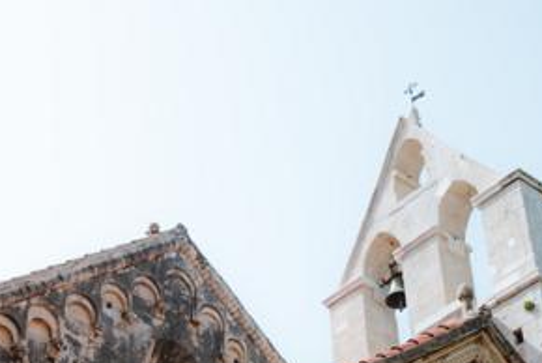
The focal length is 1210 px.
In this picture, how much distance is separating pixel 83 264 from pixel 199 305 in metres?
2.17

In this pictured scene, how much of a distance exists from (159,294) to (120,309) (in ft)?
2.73

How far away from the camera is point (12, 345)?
14584 mm

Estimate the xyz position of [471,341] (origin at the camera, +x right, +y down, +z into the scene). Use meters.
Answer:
(1.98, 1.58, 11.92)

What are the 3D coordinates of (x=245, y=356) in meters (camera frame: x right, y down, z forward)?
(-0.37, 2.56, 17.49)

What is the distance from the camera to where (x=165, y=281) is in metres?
17.0

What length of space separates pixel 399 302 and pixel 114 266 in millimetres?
4346

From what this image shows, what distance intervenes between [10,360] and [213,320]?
3.74 metres

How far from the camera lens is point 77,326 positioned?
15459mm

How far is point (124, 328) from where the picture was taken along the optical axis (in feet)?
52.5

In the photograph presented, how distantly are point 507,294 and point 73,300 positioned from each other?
5962 millimetres

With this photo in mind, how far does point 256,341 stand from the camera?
702 inches

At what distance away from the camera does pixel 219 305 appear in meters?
17.6

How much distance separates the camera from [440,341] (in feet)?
37.3

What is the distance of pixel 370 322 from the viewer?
17282mm

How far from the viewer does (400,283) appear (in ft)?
58.4

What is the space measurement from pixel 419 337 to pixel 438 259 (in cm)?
539

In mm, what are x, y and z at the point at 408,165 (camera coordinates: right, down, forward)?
(2173, -239, 19277)
